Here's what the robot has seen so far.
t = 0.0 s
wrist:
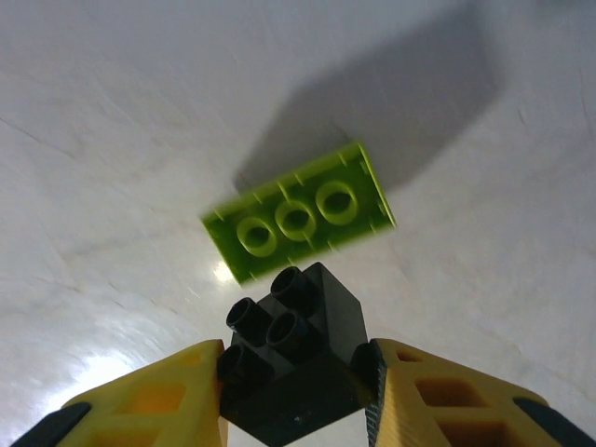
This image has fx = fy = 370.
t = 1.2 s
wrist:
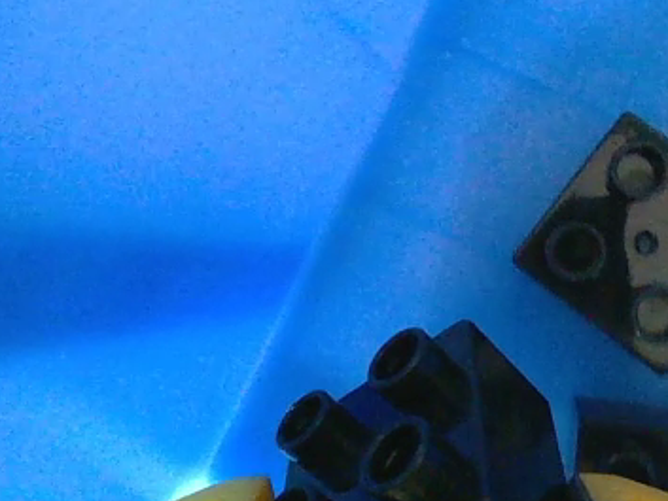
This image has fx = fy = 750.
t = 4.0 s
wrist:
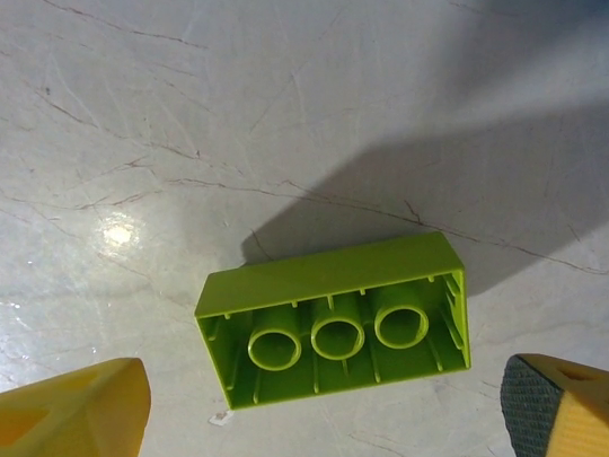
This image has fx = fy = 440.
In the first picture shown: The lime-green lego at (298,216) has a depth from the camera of 0.134m.
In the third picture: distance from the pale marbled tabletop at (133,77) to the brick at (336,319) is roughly 0.075m
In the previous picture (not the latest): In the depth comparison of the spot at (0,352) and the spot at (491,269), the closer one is the spot at (0,352).
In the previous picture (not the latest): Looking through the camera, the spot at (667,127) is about 0.133m away.
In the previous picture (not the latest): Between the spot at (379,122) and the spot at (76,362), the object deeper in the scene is the spot at (379,122).
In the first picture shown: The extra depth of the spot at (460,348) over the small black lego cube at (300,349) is 0.092m.
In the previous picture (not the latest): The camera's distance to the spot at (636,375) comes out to 0.134m.
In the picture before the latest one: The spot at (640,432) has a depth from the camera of 0.115m.
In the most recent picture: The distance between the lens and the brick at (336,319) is 0.107m.
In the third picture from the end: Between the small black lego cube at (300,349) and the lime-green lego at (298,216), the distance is 0.065m.
